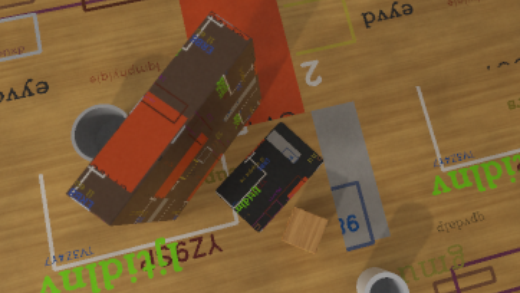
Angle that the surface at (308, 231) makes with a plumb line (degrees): 90
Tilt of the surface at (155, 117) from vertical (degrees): 90
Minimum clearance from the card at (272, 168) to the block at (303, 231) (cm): 0.7
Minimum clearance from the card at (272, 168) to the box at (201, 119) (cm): 1.3
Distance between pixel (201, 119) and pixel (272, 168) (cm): 14.5
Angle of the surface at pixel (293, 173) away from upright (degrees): 90
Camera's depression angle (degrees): 82
